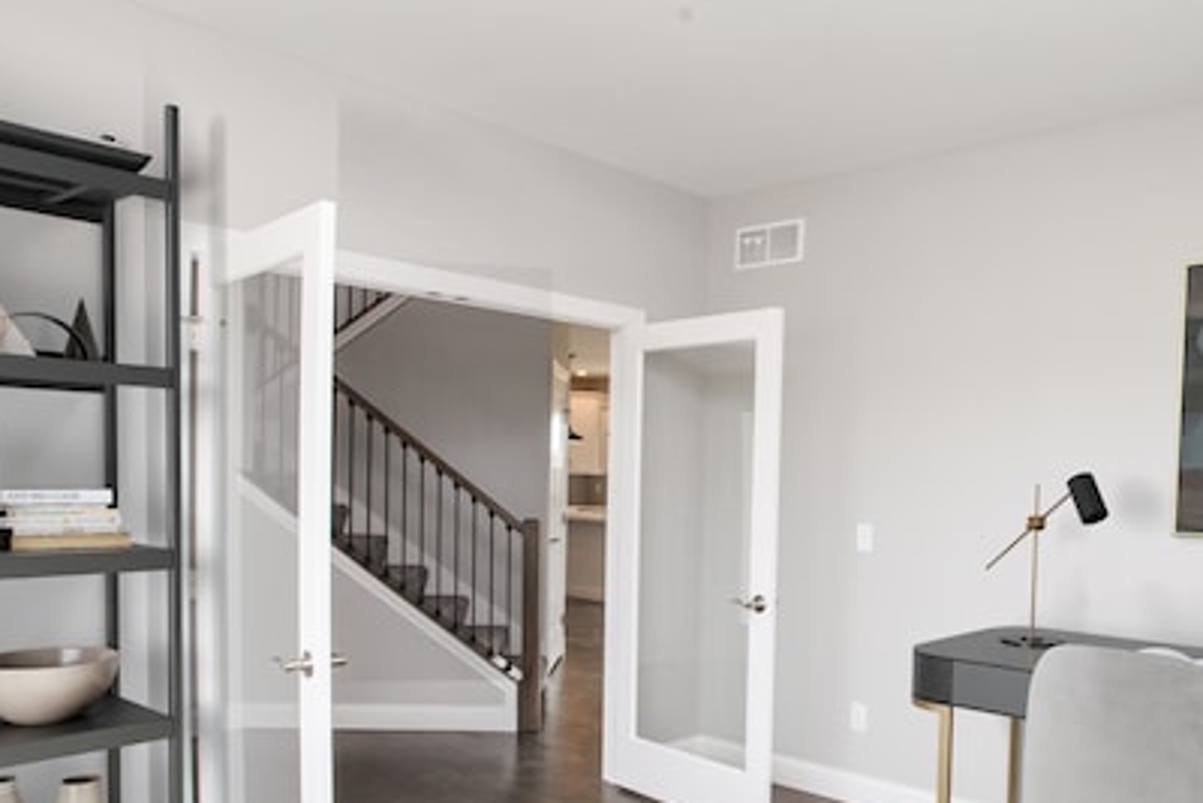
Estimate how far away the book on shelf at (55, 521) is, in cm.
255.6
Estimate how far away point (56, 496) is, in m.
2.562
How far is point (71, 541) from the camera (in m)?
2.555
